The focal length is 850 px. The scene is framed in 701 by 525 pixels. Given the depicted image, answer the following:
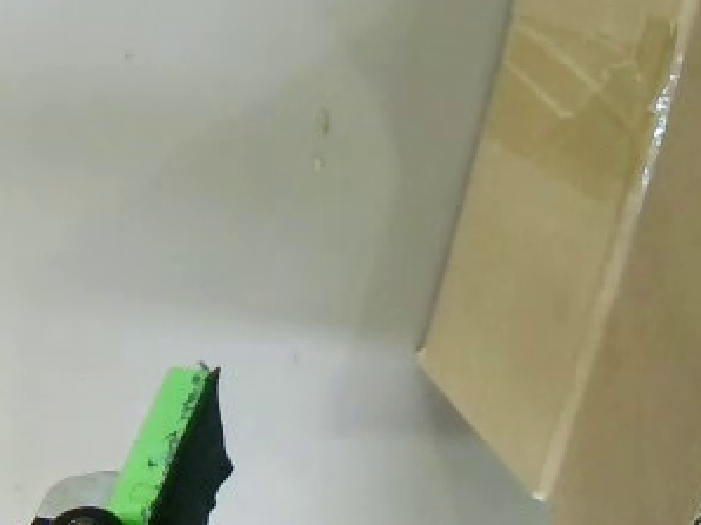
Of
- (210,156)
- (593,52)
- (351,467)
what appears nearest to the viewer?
(593,52)

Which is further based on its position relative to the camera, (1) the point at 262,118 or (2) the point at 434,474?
(2) the point at 434,474

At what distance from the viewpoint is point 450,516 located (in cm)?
38.1

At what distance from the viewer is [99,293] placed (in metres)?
0.296

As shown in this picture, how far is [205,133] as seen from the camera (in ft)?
0.946

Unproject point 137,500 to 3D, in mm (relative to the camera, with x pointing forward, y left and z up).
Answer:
(110, 29, -32)

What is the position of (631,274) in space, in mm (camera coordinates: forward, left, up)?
(215, -73, -4)

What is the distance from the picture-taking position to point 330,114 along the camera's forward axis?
300 mm

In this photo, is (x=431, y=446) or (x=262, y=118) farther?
(x=431, y=446)

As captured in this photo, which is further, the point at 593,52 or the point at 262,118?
the point at 262,118

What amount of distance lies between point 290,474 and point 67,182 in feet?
0.491

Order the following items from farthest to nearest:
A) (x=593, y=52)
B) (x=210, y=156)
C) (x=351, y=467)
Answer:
(x=351, y=467)
(x=210, y=156)
(x=593, y=52)

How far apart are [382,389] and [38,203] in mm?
154

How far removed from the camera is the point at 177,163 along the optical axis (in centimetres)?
28.9

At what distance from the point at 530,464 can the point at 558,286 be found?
56 mm

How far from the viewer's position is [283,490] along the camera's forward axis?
0.348 metres

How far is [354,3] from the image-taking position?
28.9 centimetres

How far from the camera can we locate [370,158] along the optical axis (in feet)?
1.017

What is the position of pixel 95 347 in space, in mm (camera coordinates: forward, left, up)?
(302, 93, -32)

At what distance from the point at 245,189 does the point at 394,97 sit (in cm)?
6.3

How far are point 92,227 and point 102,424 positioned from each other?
7.9cm

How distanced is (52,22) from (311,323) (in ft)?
0.478

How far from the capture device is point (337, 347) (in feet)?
1.089
